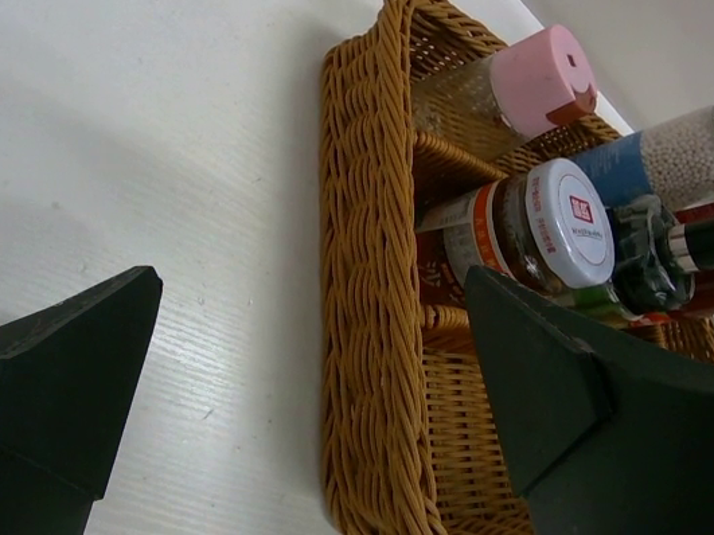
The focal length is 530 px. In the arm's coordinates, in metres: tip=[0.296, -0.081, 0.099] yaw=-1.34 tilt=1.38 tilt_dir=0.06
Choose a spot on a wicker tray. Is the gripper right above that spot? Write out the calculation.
Wicker tray: pixel (412, 453)
Where the gripper would land: (174, 330)
Error right in the picture ≈ 0.068 m
Error up in the picture ≈ -0.046 m
Picture right, in the arm's axes = (cos(yaw), sin(yaw)) = (cos(-1.34), sin(-1.34)) = (0.229, -0.973)
Picture up, in the arm's axes = (-sin(yaw), cos(yaw)) = (0.973, 0.229)
Move = error right × picture right + error up × picture up = 0.068 × (0.229, -0.973) + (-0.046) × (0.973, 0.229) = (-0.029, -0.077) m
New position = tip + move = (0.296, -0.081) + (-0.029, -0.077) = (0.267, -0.158) m
Distance to move = √((-0.029)² + (-0.077)²) = 0.082 m
Lined up (within 0.02 m)? 0.082 ≥ 0.02, so no
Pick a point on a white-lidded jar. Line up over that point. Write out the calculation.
White-lidded jar: pixel (702, 157)
Where the gripper would land: (174, 330)
Error right in the picture ≈ 0.255 m
Error up in the picture ≈ 0.116 m
Picture right, in the arm's axes = (cos(yaw), sin(yaw)) = (cos(-1.34), sin(-1.34)) = (0.229, -0.973)
Picture up, in the arm's axes = (-sin(yaw), cos(yaw)) = (0.973, 0.229)
Move = error right × picture right + error up × picture up = 0.255 × (0.229, -0.973) + 0.116 × (0.973, 0.229) = (0.171, -0.222) m
New position = tip + move = (0.296, -0.081) + (0.171, -0.222) = (0.467, -0.303) m
Distance to move = √(0.171² + (-0.222)²) = 0.280 m
Lined up to begin with (within 0.02 m)? 0.280 ≥ 0.02, so no
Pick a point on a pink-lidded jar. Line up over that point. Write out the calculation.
Pink-lidded jar: pixel (490, 105)
Where the gripper would land: (174, 330)
Error right in the picture ≈ 0.112 m
Error up in the picture ≈ 0.113 m
Picture right, in the arm's axes = (cos(yaw), sin(yaw)) = (cos(-1.34), sin(-1.34)) = (0.229, -0.973)
Picture up, in the arm's axes = (-sin(yaw), cos(yaw)) = (0.973, 0.229)
Move = error right × picture right + error up × picture up = 0.112 × (0.229, -0.973) + 0.113 × (0.973, 0.229) = (0.136, -0.083) m
New position = tip + move = (0.296, -0.081) + (0.136, -0.083) = (0.432, -0.164) m
Distance to move = √(0.136² + (-0.083)²) = 0.159 m
Lined up to begin with (within 0.02 m)? 0.159 ≥ 0.02, so no
